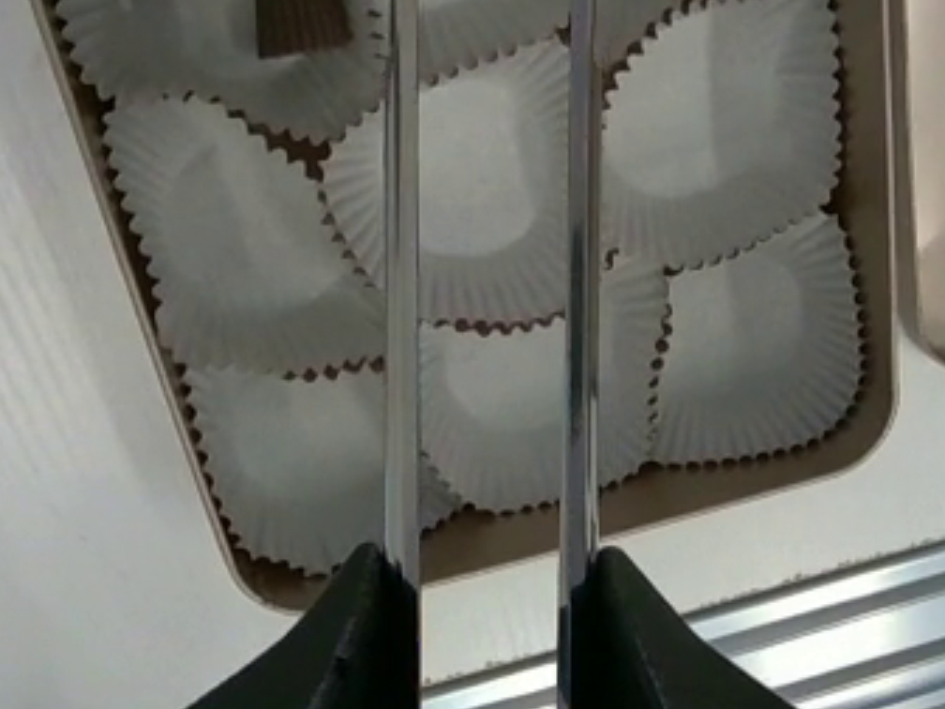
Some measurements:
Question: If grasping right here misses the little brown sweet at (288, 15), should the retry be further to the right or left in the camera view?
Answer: Left

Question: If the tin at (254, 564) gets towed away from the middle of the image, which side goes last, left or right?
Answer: Right

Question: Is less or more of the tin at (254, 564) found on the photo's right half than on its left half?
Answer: Less

